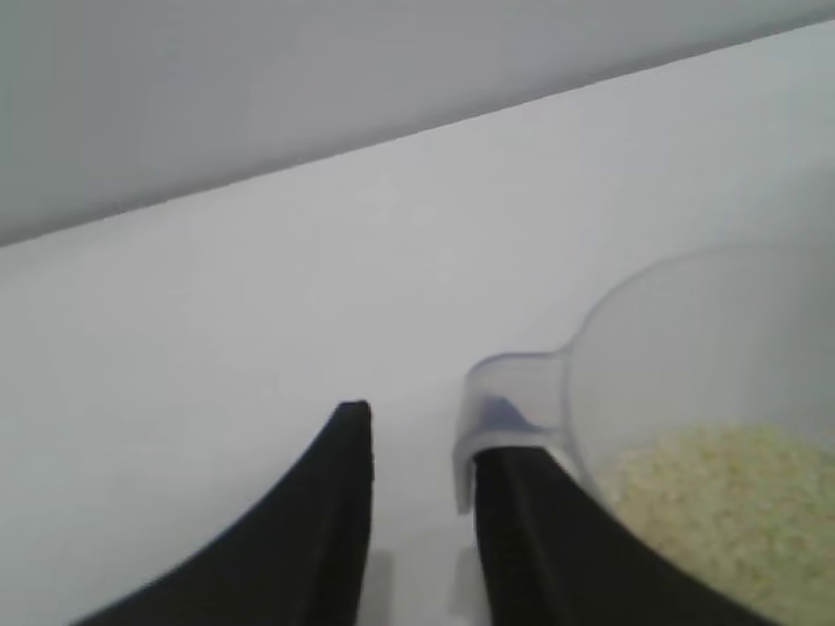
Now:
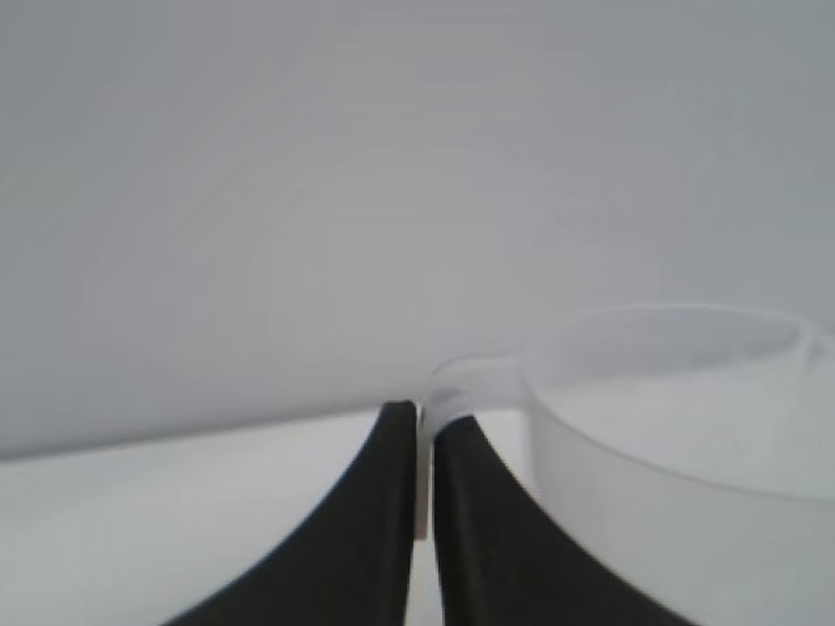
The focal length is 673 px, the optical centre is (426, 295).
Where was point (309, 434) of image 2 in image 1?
[223, 195]
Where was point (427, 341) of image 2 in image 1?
[331, 81]
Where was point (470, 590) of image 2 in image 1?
on the gripper
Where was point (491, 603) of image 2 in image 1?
on the gripper
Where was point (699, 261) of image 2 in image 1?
out of view
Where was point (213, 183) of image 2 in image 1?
out of view
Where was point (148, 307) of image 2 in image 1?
[9, 68]
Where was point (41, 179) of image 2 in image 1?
out of view
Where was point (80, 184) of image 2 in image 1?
out of view
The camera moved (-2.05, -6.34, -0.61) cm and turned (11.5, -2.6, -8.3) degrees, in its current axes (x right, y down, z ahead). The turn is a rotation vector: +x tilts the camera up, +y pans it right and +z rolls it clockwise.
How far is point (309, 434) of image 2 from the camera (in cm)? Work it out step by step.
In image 1: (223, 195)
Lens distortion: small
Corrected for the turn = (223, 195) rotated by (-11.5, 2.6, 8.3) degrees = (265, 305)
Shift in y = 305 - 434 = -129 px
Pixels from centre = 305 - 295 = 10 px
Depth = (focal length * move down - pixels from centre * move ahead) / shift = (673 * (-6.34) - 10 * (-0.61)) / (-129) = (-4266.82 - (-6.1)) / (-129) = -4260.72 / (-129) = 33.0 cm
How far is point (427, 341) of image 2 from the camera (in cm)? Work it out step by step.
In image 1: (331, 81)
Lens distortion: small
Corrected for the turn = (331, 81) rotated by (-11.5, 2.6, 8.3) degrees = (386, 214)
Shift in y = 214 - 341 = -127 px
Pixels from centre = 214 - 295 = -81 px
Depth = (focal length * move down - pixels from centre * move ahead) / shift = (673 * (-6.34) - (-81) * (-0.61)) / (-127) = (-4266.82 - 49.41) / (-127) = -4316.23 / (-127) = 34.0 cm
